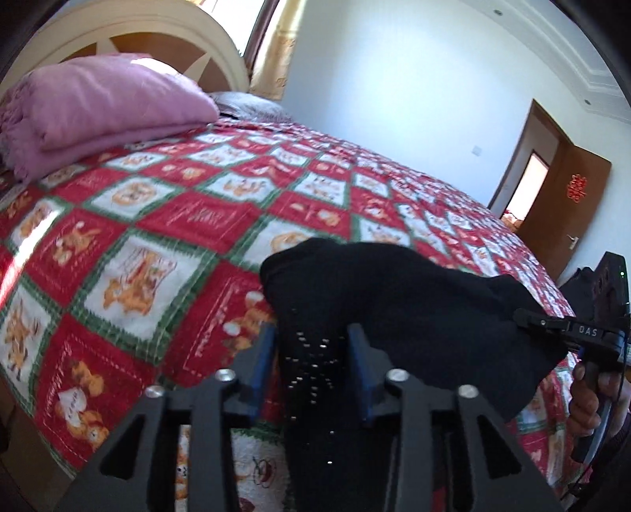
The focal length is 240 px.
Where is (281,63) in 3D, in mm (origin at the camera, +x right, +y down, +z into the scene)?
(-189, -1486, 1265)

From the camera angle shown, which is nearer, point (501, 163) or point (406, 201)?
point (406, 201)

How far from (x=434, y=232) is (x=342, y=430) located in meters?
0.440

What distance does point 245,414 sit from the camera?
0.201 feet

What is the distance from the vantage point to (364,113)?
1886 millimetres

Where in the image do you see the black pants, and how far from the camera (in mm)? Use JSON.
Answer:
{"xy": [414, 311], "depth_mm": 135}

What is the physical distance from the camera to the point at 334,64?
1.635 m

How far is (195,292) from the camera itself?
0.146 m

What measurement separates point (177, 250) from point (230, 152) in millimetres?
326

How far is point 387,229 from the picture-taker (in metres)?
0.321

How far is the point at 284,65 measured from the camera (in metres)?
1.282

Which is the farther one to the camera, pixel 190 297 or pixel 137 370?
pixel 190 297

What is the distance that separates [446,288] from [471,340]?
0.043m

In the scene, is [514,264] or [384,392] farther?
[514,264]

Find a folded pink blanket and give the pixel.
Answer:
[99, 106]

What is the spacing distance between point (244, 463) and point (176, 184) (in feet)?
0.931

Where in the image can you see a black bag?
(580, 284)

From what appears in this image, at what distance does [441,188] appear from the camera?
1.041 m

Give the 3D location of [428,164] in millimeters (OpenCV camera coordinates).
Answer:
(1200, -1036, 2019)

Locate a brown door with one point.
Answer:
(568, 209)

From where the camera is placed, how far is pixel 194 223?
199 mm
